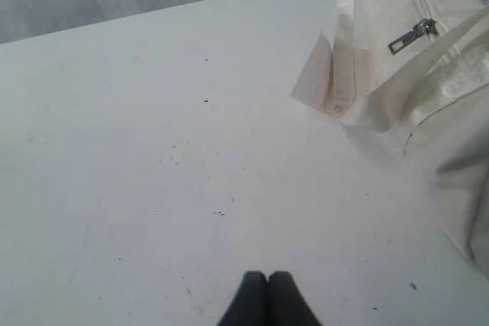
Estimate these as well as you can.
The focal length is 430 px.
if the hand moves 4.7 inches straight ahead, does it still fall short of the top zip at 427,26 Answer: yes
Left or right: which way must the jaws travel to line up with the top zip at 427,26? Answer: Right, that's it.
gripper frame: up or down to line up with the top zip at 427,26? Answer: Move up.
